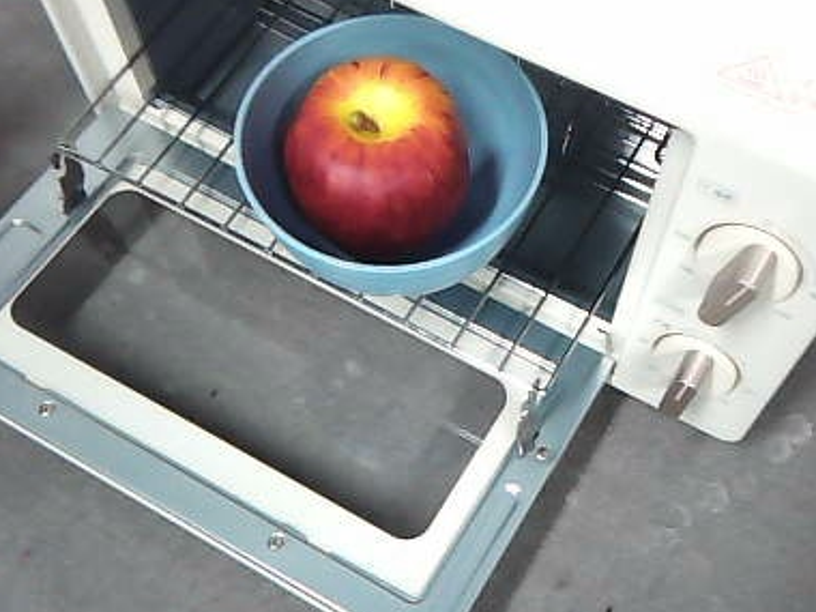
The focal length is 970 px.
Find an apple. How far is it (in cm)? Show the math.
Pixel: (379, 155)
Opposite edges: (285, 177), (464, 141)
Size in the image = √((464 - 285)² + (177 - 141)²) = 183 px
Actual size ≈ 7.1 cm
Depth = focal length · actual size / size in the image = 970 · 7.1 / 183 = 37.6 cm
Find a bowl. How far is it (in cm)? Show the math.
Pixel: (497, 209)
Opposite edges: (247, 89), (524, 216)
Size in the image = √((524 - 247)² + (216 - 89)²) = 305 px
Actual size ≈ 11.5 cm
Depth = focal length · actual size / size in the image = 970 · 11.5 / 305 = 36.6 cm
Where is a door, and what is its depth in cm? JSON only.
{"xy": [464, 531], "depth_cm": 40.9}
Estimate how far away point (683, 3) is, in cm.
30.5
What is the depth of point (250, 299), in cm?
49.7
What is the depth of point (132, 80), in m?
0.448
